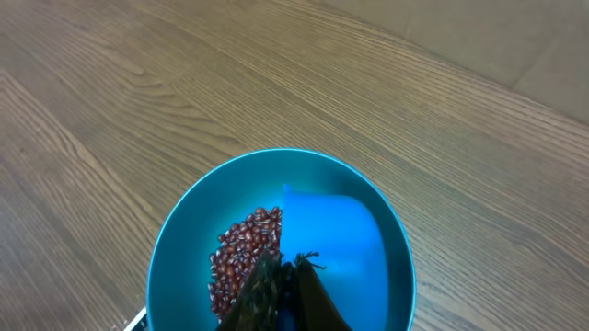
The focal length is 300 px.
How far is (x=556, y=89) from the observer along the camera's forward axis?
33.1 cm

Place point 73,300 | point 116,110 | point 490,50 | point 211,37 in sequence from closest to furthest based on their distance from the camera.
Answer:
point 73,300 → point 490,50 → point 116,110 → point 211,37

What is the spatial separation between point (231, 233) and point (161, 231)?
65 millimetres

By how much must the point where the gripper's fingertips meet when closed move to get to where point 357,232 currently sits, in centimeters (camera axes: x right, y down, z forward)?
(2.9, -0.5, 3.7)

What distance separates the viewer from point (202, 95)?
15.26 inches

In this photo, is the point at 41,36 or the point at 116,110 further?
the point at 41,36

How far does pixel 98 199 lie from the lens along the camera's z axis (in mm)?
331

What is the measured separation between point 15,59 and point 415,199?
23.27 inches

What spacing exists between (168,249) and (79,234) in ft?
0.581

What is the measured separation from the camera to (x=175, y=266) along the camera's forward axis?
210mm

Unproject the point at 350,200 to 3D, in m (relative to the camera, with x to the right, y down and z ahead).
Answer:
(0.029, 0.018, 0.149)

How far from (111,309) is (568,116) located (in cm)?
52.4

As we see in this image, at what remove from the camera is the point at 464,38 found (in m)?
0.358

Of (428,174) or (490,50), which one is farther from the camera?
(490,50)

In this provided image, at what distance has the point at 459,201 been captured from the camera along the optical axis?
30.2 cm

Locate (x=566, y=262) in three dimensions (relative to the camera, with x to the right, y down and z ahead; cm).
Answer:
(25.1, 9.0, 27.0)

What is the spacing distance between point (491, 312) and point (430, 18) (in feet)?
1.081

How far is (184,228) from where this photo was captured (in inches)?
8.60

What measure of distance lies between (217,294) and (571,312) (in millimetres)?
297

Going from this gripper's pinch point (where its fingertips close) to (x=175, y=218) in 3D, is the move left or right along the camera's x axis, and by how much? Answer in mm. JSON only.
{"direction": "left", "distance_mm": 82}

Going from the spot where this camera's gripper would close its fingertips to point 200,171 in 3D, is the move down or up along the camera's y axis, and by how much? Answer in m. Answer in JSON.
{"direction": "up", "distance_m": 0.027}

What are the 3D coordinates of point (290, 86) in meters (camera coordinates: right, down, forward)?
(-0.002, -0.100, 0.384)

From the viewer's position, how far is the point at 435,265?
0.277 metres

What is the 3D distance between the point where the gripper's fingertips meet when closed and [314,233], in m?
0.035

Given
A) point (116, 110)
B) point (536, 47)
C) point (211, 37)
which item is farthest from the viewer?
point (211, 37)

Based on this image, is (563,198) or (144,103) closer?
(563,198)

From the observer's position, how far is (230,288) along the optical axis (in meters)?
0.226
